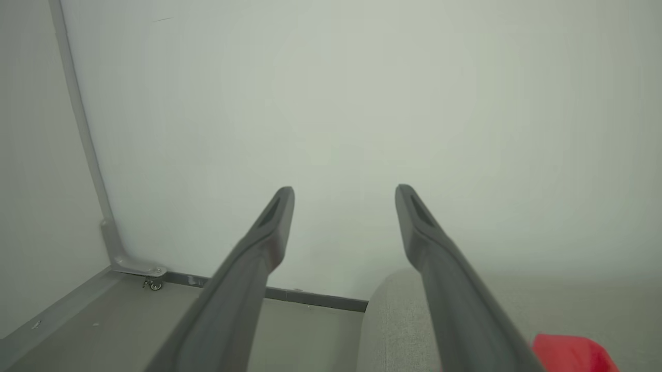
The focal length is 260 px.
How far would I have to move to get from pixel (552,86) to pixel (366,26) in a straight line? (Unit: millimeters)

399 mm

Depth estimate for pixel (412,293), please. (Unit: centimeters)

45.4 cm

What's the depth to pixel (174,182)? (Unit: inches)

31.3 in

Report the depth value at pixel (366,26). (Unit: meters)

0.526 m

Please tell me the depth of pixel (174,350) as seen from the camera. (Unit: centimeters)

5.3 cm

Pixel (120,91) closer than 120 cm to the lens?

yes

